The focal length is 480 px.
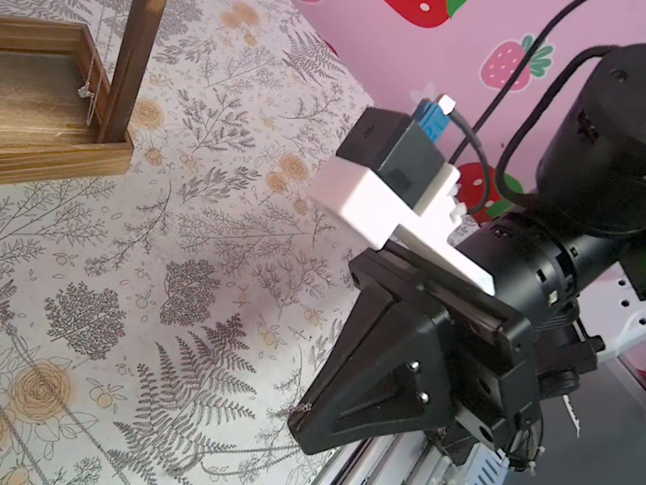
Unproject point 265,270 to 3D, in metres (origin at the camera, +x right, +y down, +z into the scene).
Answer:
(-0.060, 0.027, 0.477)

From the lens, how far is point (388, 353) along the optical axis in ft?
0.721

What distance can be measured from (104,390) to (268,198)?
0.830 ft

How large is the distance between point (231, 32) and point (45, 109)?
288 millimetres

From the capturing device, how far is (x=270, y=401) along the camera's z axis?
1.362 feet

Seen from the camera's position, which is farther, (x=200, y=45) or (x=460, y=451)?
(x=200, y=45)

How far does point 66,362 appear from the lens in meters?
0.343

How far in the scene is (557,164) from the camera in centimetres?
23.7

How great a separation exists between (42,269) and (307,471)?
26.6 cm

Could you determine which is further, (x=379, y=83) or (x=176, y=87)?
(x=379, y=83)

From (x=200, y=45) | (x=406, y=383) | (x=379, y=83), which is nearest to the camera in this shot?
(x=406, y=383)

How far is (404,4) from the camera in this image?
0.741 metres

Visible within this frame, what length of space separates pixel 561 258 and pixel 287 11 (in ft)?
2.051

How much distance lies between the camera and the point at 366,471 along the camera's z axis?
1.416 feet

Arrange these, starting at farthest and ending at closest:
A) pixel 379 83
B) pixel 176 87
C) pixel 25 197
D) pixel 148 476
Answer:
pixel 379 83
pixel 176 87
pixel 25 197
pixel 148 476

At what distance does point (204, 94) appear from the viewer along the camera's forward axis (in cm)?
55.5

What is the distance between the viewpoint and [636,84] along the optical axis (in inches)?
8.14

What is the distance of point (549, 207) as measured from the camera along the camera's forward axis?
25.2 centimetres

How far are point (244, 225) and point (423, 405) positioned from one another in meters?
0.306

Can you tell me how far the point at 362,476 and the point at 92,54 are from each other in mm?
459

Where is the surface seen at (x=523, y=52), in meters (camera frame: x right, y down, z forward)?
(0.274, -0.245, 0.678)

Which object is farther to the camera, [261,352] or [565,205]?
[261,352]

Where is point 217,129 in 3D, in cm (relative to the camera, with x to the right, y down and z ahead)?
(-12.3, -12.0, 53.8)
